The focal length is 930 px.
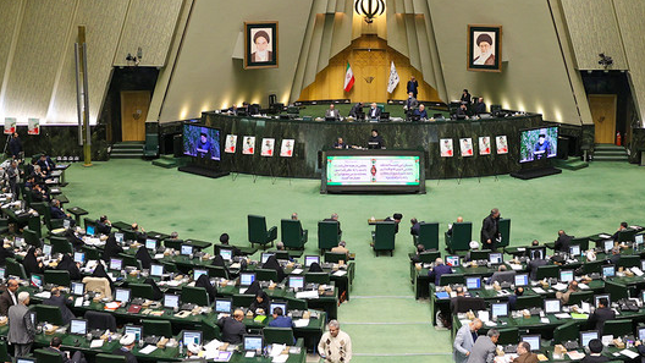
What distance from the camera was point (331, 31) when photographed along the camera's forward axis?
38232 millimetres

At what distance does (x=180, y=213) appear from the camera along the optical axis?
83.4ft

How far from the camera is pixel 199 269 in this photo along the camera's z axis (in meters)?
17.7

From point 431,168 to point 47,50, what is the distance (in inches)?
549

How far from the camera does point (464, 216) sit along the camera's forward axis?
24615 mm

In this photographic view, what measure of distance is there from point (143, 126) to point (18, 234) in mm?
14517

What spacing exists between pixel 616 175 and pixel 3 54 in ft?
69.5

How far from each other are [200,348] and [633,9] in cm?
2243

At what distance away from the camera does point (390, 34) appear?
38.5 m

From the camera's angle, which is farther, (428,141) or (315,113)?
(315,113)

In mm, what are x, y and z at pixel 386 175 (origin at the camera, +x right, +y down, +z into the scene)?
(1903, -187, 27485)

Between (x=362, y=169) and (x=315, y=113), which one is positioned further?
(x=315, y=113)

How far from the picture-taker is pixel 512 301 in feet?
48.9

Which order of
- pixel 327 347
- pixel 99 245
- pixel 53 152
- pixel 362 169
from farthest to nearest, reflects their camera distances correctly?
pixel 53 152 → pixel 362 169 → pixel 99 245 → pixel 327 347

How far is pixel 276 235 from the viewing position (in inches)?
854

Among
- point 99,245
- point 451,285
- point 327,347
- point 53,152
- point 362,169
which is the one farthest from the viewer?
point 53,152

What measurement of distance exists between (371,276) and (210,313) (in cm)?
488

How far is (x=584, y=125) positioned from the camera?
32724 mm

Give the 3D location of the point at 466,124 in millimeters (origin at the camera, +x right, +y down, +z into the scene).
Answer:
(4556, -1817, 29298)

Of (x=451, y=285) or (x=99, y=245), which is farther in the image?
(x=99, y=245)

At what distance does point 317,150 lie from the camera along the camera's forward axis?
2948cm

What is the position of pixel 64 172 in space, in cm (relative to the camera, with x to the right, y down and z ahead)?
(-844, -32, 3136)

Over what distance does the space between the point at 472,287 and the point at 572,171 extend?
15970mm
